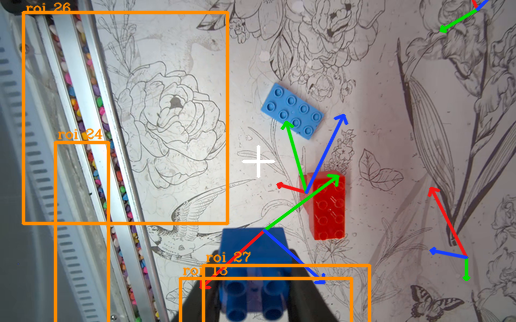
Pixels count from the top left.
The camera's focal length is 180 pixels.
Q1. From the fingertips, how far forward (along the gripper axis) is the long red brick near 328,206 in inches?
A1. 3.1 inches

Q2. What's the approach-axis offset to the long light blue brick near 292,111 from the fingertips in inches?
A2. 5.4 inches

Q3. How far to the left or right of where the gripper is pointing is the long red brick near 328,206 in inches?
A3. 2.8 inches right

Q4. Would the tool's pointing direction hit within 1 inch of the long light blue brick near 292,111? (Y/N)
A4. N

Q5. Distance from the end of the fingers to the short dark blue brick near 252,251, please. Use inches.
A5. 0.7 inches

